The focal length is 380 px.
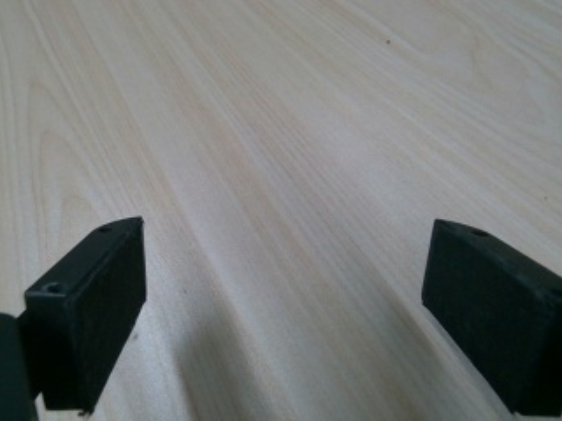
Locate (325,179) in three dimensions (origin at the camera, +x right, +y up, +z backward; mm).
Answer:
(16, 11, -140)

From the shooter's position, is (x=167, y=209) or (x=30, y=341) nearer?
(x=30, y=341)

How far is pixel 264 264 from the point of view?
12.4 centimetres

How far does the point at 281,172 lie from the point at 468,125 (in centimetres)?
7.2

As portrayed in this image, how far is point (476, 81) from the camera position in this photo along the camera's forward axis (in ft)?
0.53

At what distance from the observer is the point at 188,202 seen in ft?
0.45

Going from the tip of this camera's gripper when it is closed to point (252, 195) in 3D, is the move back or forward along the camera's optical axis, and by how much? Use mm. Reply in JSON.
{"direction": "forward", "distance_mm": 25}

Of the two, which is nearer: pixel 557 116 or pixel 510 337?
pixel 510 337

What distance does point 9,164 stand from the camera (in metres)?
0.15

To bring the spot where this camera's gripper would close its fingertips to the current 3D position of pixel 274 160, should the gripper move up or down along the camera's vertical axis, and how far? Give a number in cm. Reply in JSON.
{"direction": "up", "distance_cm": 2.6}

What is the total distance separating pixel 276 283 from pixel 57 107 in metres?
0.14

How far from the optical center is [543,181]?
0.13 m

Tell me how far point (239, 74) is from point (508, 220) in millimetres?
121

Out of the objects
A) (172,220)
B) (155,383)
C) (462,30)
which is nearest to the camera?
(155,383)

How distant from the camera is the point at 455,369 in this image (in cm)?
10.5

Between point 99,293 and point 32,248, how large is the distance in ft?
0.28

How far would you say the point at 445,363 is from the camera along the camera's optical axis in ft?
0.35

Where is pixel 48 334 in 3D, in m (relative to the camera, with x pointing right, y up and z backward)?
(-0.038, -0.020, -0.059)

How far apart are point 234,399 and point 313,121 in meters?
0.10

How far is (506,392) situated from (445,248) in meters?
0.03

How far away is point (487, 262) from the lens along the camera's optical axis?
3.03 inches

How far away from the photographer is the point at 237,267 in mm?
124

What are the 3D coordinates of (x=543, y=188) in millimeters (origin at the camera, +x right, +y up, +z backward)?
(85, 7, -132)

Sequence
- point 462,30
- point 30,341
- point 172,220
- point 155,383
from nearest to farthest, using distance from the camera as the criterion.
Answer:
point 30,341
point 155,383
point 172,220
point 462,30

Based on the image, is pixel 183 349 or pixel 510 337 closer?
pixel 510 337

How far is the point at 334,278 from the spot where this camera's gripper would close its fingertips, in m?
0.02

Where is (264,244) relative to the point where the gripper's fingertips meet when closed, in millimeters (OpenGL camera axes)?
(-4, -5, -15)
